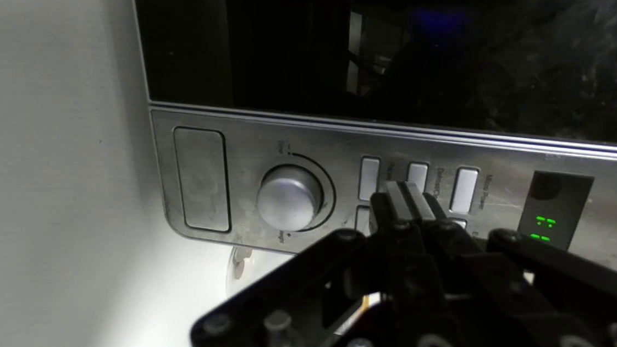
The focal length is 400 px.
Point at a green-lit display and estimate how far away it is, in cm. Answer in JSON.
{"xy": [556, 210], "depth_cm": 17.9}
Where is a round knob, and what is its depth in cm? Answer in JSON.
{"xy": [290, 196], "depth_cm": 19.4}
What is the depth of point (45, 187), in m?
0.17
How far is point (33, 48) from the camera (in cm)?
15.4
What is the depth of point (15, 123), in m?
0.15
